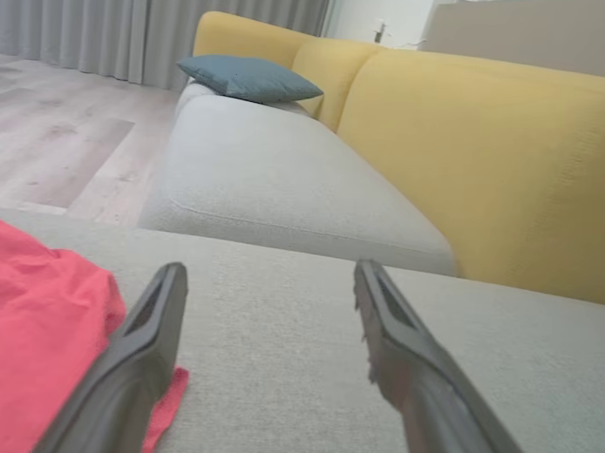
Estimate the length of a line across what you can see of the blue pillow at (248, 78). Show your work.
Actual size ≈ 63.6 cm
Endpoints: (178, 64), (322, 93)
Size in the image = √((322 - 178)² + (93 - 64)²) = 147 px
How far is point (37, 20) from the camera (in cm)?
322.8
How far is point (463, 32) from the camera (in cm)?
152.8
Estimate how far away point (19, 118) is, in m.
1.92
